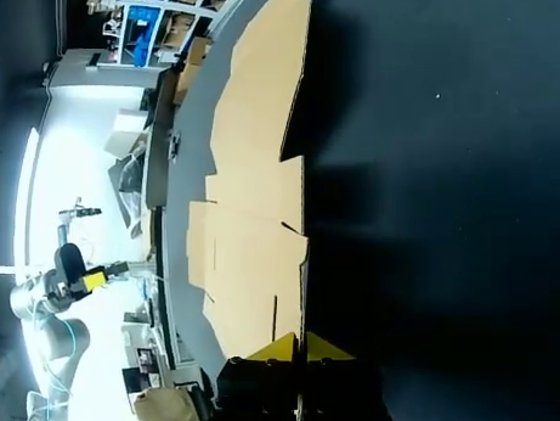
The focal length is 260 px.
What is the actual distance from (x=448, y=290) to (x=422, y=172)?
0.056m

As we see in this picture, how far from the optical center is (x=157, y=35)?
2.372 metres

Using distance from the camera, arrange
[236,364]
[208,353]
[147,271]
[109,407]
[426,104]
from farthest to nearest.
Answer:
[109,407]
[147,271]
[208,353]
[426,104]
[236,364]

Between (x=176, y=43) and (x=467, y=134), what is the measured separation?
3.493 m

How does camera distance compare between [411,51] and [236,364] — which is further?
[411,51]

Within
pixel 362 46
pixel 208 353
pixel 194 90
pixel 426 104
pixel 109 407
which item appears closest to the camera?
pixel 426 104

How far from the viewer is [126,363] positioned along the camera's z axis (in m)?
2.357

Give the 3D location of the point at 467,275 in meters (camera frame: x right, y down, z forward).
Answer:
(0.078, 0.025, 0.083)

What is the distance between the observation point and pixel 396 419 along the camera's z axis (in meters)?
0.096

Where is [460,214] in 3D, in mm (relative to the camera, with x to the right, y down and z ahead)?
(76, 0, 89)

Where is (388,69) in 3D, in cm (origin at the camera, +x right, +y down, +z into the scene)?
(6.1, -8.4, 12.4)

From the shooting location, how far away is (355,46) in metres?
0.145

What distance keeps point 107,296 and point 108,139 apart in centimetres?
198.9

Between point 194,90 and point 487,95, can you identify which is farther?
point 194,90

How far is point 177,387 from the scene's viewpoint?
78.60 inches

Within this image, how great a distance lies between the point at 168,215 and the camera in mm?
732

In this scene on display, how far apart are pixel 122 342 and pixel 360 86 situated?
3.472 meters

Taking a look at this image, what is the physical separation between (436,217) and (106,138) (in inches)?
146.51

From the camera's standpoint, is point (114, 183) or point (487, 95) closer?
point (487, 95)

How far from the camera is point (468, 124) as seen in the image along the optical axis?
3.40 inches

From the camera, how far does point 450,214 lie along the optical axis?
0.094 metres

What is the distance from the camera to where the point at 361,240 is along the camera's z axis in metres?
0.136

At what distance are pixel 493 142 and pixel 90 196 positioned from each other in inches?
138.27
